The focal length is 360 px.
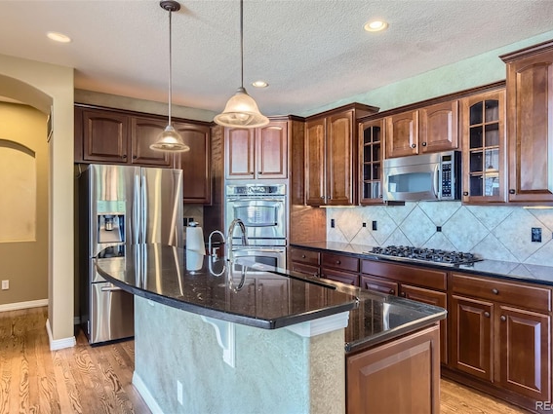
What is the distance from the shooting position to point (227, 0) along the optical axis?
2323mm

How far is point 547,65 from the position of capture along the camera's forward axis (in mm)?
2346

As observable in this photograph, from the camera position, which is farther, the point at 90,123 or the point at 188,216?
the point at 188,216

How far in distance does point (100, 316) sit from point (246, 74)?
9.35 ft

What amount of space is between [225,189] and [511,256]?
3123 millimetres

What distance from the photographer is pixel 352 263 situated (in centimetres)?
354

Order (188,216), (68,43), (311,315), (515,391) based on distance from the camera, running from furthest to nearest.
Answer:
(188,216), (68,43), (515,391), (311,315)

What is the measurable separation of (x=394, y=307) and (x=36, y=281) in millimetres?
5212

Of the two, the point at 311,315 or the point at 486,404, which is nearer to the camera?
the point at 311,315

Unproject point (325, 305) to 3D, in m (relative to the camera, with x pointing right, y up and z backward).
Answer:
(0.15, -0.30, -1.09)

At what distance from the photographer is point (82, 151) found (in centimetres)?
387

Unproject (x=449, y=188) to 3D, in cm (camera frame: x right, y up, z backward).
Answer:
(147, 16, -300)

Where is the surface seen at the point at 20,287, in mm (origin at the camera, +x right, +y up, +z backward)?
(-3480, -1105, -4987)

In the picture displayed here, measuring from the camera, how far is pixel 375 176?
3752 mm

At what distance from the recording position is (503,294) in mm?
2412

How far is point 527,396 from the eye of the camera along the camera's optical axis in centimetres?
234

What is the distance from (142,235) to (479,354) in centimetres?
328

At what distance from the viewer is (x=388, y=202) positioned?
3.60 metres

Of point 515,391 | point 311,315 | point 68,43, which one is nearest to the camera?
point 311,315

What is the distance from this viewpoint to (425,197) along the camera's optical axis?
3171mm

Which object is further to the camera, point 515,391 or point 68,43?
point 68,43

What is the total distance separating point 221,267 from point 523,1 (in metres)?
2.55

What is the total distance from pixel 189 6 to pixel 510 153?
247 cm
